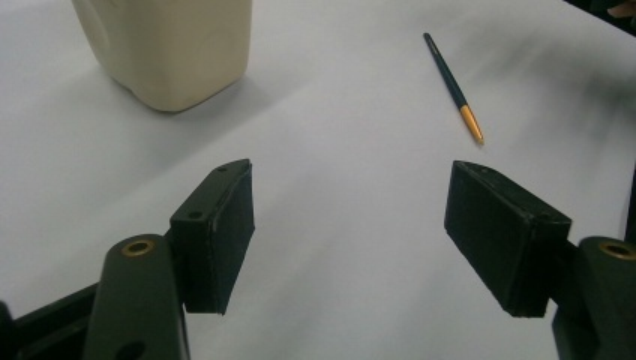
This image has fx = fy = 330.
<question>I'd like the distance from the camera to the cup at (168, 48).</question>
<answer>17.1 centimeters</answer>
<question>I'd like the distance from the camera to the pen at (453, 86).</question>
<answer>29.3 centimeters</answer>
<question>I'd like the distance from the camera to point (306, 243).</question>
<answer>18.5 centimeters</answer>
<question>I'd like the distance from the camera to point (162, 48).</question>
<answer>17.0 centimeters</answer>
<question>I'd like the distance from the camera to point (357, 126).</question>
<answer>24.6 centimeters</answer>
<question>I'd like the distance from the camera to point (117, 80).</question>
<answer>21.0 centimeters</answer>
